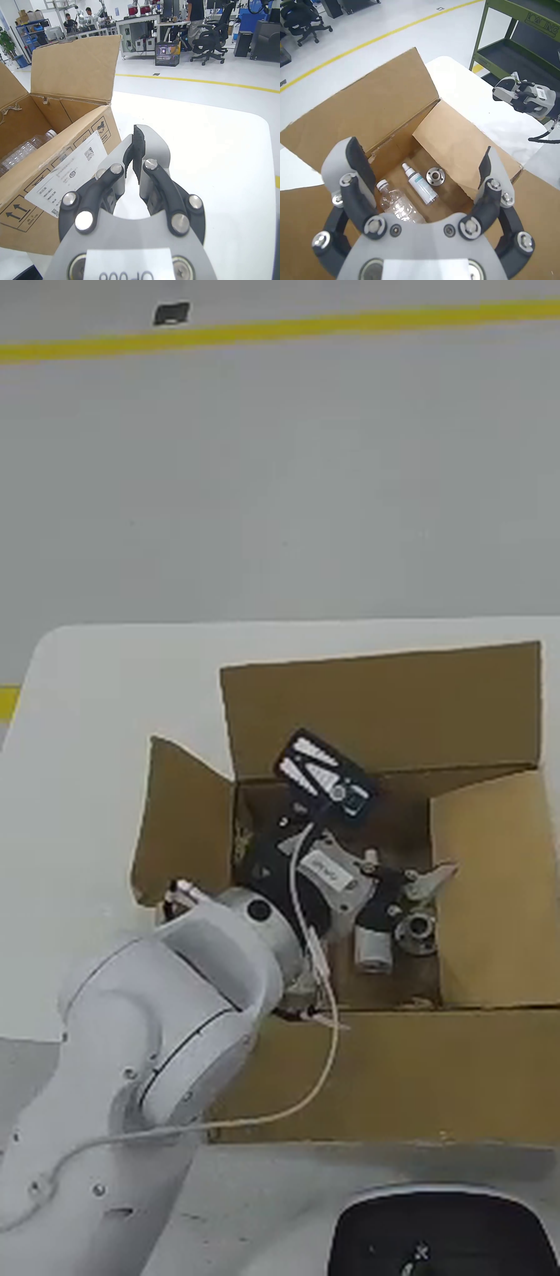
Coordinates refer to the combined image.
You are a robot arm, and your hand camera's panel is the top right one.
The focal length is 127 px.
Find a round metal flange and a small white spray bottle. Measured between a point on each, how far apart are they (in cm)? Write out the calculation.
Round metal flange: at (435, 176), depth ≈ 37.9 cm
Small white spray bottle: at (420, 184), depth ≈ 35.3 cm
Difference in the image plane ≈ 4.7 cm
Depth difference = 37.9 − 35.3 = 2.6 cm
Distance = √(difference in the image plane² + depth difference²) = √(4.7² + 2.6²) = 5.4 cm
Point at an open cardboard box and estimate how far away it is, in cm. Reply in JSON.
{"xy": [372, 105], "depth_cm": 24.1}
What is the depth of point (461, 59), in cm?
154.7
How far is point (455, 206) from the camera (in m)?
0.345
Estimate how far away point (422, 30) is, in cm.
184.8
